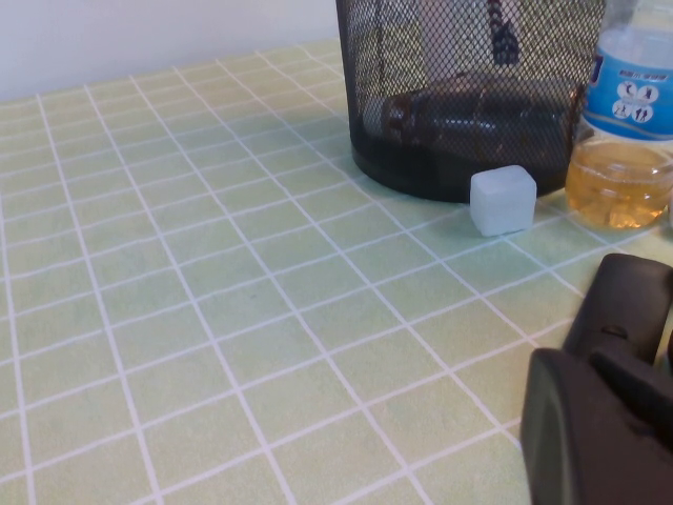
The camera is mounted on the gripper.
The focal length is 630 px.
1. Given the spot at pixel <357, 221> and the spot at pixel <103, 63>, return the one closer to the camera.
Pretty sure it's the spot at pixel <357, 221>.
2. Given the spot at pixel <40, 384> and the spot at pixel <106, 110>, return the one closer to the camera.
Pretty sure it's the spot at pixel <40, 384>.
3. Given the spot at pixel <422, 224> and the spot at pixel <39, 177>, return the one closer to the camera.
Pretty sure it's the spot at pixel <422, 224>.
